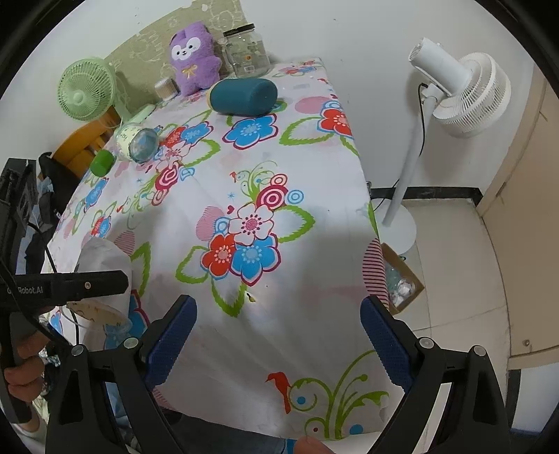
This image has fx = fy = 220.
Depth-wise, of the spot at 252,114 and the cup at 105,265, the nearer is the cup at 105,265.
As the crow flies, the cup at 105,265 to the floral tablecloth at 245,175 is 17 cm.
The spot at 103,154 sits 34 cm from the camera.
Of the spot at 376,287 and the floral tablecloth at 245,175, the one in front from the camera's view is the spot at 376,287.
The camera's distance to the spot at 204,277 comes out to 17 cm.
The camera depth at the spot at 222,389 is 12 cm.
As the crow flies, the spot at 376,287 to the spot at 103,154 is 56 cm.
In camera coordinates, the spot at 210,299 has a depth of 16 cm.
